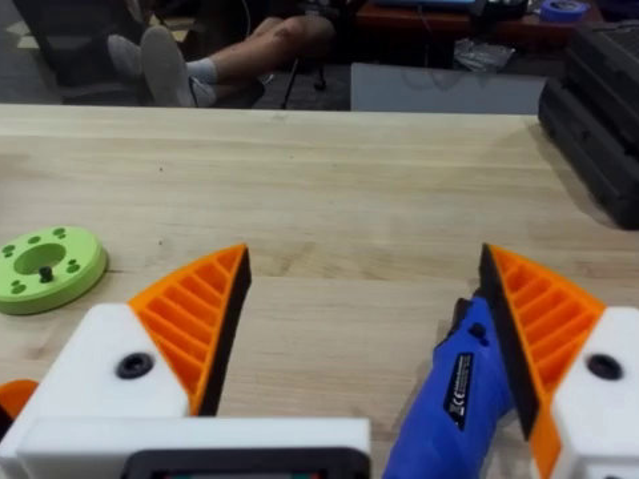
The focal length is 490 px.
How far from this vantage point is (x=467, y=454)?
247 mm

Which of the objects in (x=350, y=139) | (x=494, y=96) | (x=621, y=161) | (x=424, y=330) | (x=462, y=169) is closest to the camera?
(x=424, y=330)

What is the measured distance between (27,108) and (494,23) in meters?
1.154

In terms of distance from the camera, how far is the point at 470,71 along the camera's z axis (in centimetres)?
137.2

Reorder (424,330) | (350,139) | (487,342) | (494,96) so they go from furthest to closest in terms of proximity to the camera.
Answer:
(494,96) > (350,139) > (424,330) > (487,342)

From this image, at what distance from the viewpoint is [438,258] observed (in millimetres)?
417

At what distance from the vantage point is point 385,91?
150.8 cm

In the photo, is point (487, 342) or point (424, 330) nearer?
point (487, 342)

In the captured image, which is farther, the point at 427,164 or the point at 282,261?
the point at 427,164

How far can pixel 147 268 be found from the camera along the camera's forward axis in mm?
431

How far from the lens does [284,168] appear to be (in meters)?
0.537

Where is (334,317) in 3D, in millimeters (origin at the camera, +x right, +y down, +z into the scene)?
(12, 60, 375)

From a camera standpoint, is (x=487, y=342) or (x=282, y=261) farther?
(x=282, y=261)

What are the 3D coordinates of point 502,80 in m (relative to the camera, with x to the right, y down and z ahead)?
(0.525, -0.458, 1.349)

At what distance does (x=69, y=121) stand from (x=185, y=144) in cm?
17.4

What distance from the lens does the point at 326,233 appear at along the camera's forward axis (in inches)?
17.74

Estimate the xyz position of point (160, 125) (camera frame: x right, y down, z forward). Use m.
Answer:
(-0.197, -0.143, 0.627)

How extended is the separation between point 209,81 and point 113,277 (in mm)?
1296

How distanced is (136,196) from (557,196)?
42.7 centimetres

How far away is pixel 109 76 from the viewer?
1.503 meters

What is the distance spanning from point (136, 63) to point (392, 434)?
4.680ft

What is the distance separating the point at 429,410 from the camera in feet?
0.878

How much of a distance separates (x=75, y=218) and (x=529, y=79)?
4.108 ft
